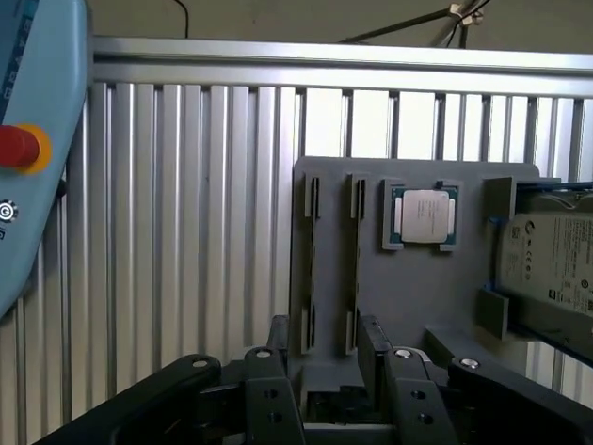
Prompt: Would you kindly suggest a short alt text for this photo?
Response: Robot gripper above computer parts on a workbench

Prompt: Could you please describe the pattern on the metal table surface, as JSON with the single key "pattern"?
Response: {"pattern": "parallel grooves"}

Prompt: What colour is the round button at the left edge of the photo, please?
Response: Red

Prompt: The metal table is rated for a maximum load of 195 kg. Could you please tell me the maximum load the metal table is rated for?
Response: The metal table is rated for a maximum load of 195 kg.

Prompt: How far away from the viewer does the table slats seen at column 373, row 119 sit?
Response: About 32.1cm.

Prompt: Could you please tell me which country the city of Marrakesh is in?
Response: Morocco

